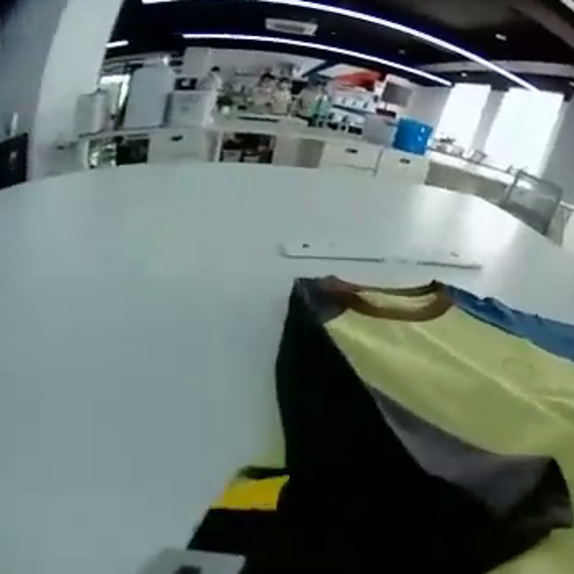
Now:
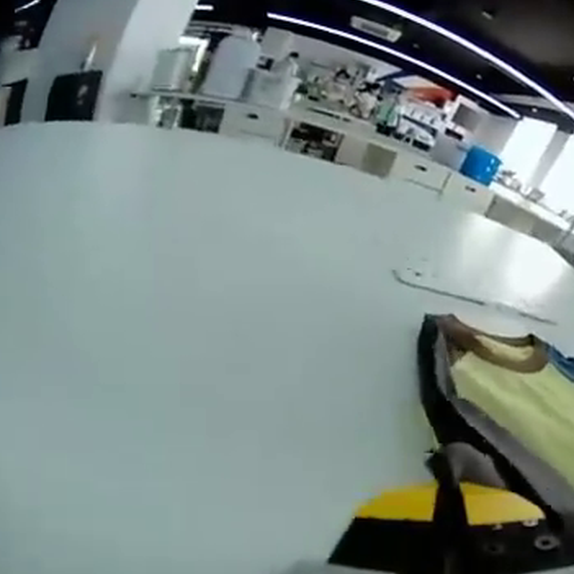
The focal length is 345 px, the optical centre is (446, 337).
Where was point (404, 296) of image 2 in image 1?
[286, 268]
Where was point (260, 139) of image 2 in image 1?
[187, 158]
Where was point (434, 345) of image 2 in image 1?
[302, 309]
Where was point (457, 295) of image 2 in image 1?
[351, 257]
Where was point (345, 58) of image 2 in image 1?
[268, 61]
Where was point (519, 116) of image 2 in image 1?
[450, 84]
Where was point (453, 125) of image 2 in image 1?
[384, 104]
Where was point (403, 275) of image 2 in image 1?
[289, 249]
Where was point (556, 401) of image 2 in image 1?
[457, 346]
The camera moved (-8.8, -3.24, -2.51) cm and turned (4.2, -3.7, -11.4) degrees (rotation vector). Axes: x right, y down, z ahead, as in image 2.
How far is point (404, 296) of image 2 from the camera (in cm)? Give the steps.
In image 1: (286, 268)
Lens distortion: too large to triangulate
Depth by eye ≈ 38.1 cm
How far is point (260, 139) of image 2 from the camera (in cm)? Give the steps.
In image 1: (187, 158)
Lens distortion: too large to triangulate
Depth by eye ≈ 164.2 cm
